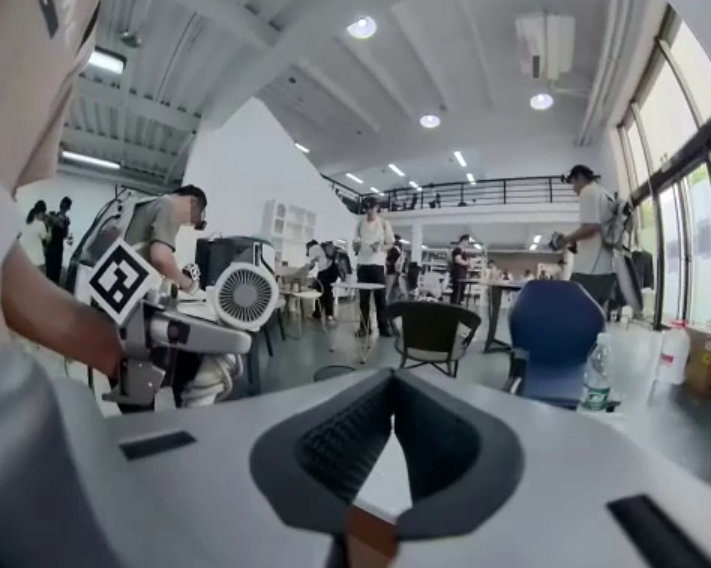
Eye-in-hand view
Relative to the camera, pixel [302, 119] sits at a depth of 6905 millimetres.
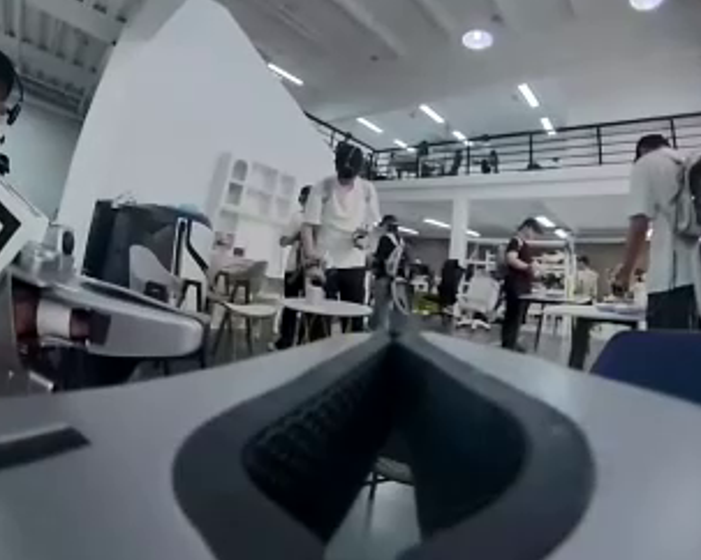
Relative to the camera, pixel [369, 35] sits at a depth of 6451 millimetres.
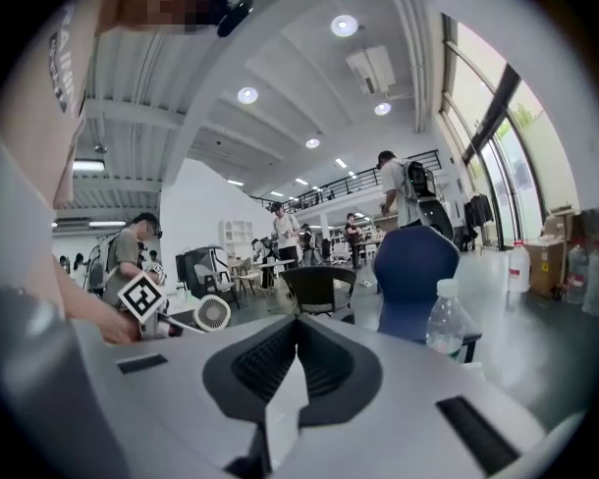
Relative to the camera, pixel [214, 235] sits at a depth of 3596 millimetres.
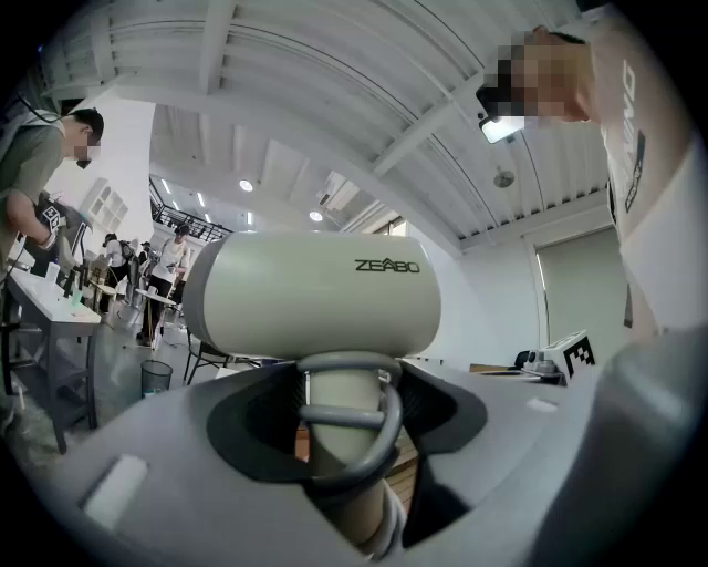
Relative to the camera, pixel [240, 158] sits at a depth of 5101 millimetres.
